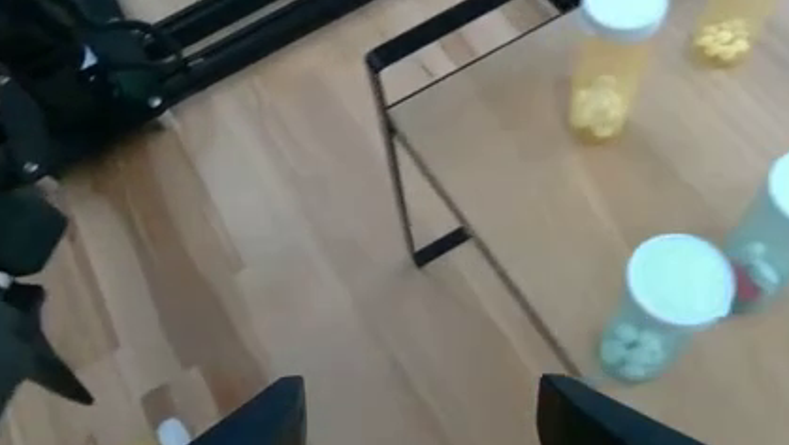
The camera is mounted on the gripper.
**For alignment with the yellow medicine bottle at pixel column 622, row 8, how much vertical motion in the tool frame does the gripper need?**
Nudge it 7.3 centimetres up.

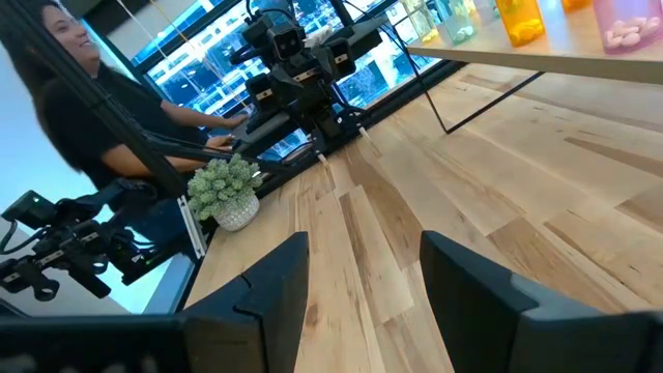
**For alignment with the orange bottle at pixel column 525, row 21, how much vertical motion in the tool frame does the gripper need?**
Nudge it 8.2 centimetres up.

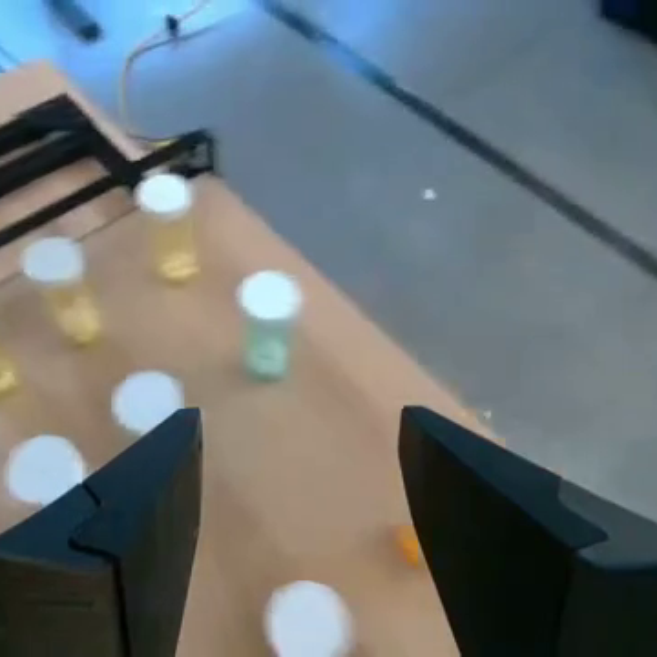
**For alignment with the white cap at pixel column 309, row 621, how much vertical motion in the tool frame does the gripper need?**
Nudge it 10.0 centimetres down.

